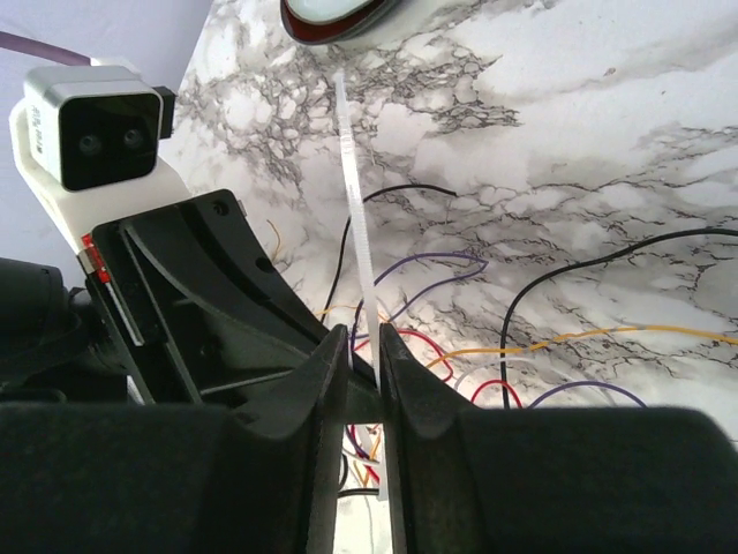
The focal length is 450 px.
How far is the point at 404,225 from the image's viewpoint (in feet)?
1.086

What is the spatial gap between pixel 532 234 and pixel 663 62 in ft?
0.371

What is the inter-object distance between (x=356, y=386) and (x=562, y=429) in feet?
0.443

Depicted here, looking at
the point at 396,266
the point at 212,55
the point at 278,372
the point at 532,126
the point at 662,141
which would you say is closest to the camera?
the point at 278,372

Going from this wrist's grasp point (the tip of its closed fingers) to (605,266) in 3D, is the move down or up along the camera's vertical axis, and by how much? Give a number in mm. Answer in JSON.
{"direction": "up", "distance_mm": 25}

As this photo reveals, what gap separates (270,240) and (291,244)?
0.032 metres

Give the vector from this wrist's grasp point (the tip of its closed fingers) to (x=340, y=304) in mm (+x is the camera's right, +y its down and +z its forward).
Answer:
(-18, 1, 205)

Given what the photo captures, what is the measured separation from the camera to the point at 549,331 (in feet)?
0.821

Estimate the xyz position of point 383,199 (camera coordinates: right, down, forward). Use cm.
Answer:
(0.9, -6.2, 35.0)

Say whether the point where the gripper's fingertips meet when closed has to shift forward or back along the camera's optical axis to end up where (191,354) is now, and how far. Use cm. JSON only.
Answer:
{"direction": "forward", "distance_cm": 3.7}

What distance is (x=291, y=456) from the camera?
48mm

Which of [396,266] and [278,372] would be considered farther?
[396,266]

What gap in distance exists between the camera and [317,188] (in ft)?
1.316

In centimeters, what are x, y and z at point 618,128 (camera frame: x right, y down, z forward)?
(13.8, -8.4, 25.0)

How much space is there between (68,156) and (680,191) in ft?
0.901

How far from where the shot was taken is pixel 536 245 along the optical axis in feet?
0.870

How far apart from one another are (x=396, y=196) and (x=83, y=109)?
0.217m

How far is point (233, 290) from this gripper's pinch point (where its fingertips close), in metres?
0.059

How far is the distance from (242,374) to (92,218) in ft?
0.290

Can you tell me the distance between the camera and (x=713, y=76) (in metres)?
0.226

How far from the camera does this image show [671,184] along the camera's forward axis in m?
0.228

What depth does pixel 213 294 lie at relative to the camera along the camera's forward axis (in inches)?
6.85

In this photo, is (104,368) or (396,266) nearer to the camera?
(104,368)

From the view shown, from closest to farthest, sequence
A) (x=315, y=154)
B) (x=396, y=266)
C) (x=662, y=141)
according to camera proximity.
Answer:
(x=662, y=141) → (x=396, y=266) → (x=315, y=154)

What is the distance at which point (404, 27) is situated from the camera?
37.7 centimetres

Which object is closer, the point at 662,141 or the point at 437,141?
the point at 662,141

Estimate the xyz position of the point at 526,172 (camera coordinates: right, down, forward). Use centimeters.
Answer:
(9.6, -6.6, 27.9)
